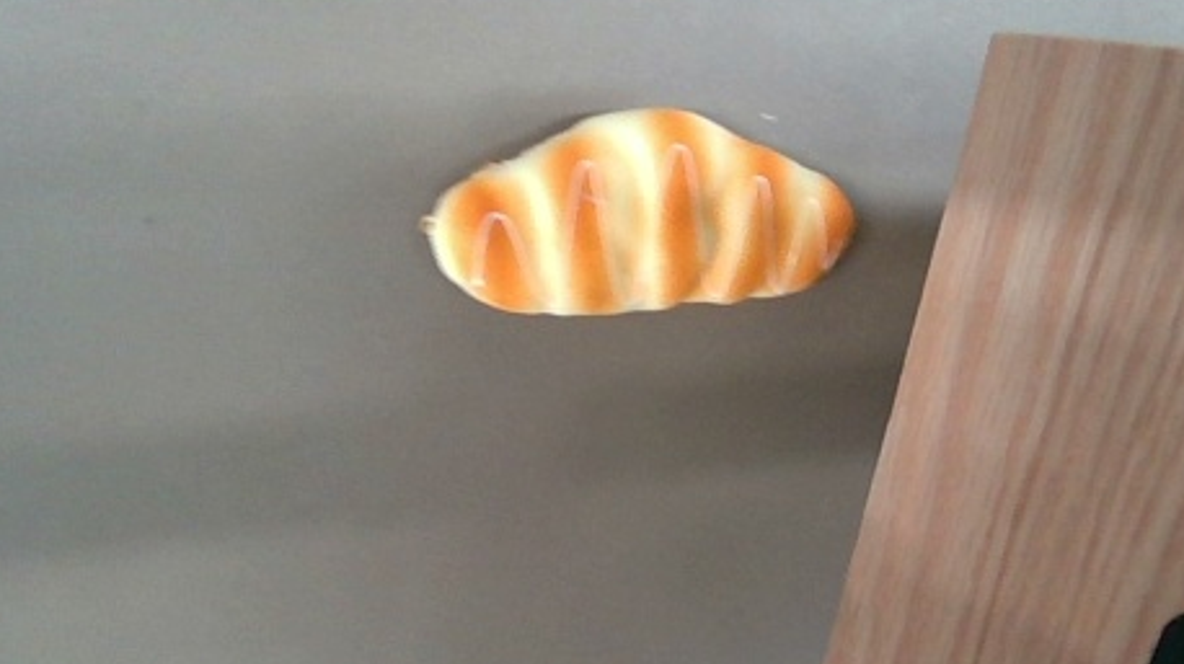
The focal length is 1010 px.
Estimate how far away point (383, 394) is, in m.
0.337
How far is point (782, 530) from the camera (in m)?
0.402
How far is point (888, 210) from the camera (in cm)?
35.8
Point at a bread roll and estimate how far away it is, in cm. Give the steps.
Position in the image: (642, 215)
Edge pixels: (422, 232), (844, 191)
Size in pixels = sqrt((844 - 422)**2 + (232 - 191)**2) = 424 px
Actual size ~ 13.6 cm
Distance = focal length * actual size / size in pixels = 1010 * 13.6 / 424 = 32.4 cm
